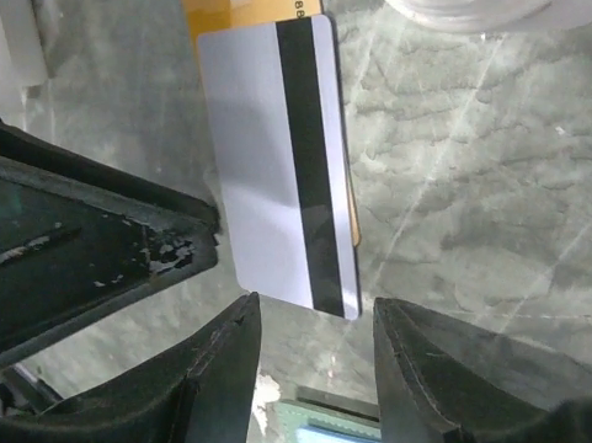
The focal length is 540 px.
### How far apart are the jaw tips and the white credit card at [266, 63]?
approx 7.0 centimeters

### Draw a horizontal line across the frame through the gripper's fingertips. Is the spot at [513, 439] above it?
no

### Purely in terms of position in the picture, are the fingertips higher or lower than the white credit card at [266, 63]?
lower

